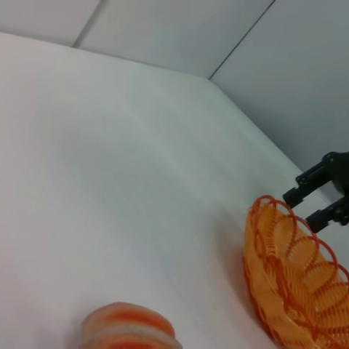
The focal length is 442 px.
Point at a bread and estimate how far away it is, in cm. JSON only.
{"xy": [128, 329], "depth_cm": 22.4}
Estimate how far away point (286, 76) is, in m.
0.86
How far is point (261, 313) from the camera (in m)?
0.37
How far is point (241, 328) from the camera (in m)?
0.36
